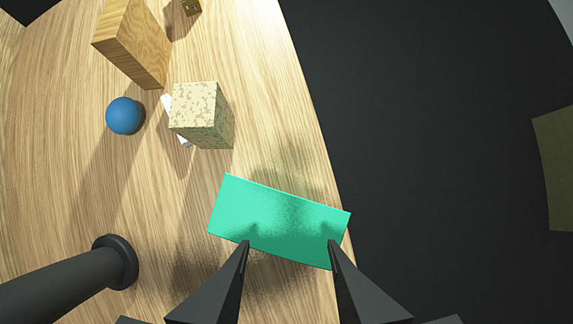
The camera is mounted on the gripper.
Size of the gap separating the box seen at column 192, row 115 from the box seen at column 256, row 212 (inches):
2 in
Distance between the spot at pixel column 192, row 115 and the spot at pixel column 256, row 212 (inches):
5 in
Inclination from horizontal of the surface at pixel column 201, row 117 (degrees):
0 degrees
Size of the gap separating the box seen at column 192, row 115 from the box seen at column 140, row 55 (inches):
3 in
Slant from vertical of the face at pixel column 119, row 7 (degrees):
90 degrees
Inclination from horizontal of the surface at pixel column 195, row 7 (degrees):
90 degrees
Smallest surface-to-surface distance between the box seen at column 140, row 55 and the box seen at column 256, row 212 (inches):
8 in
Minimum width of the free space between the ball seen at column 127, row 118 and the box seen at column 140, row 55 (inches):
1 in
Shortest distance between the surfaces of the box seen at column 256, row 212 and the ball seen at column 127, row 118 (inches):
7 in
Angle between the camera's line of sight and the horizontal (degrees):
82 degrees
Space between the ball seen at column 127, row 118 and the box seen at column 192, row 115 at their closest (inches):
4 in
